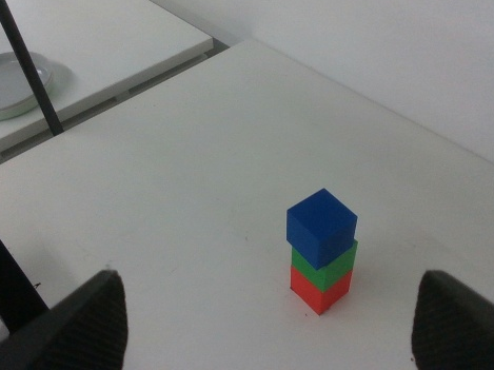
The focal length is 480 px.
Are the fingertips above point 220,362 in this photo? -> Yes.
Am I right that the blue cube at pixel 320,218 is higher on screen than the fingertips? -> Yes.
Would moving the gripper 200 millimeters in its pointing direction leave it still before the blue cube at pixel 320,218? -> Yes.
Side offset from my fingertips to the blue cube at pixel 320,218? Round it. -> Probably 7 centimeters right.
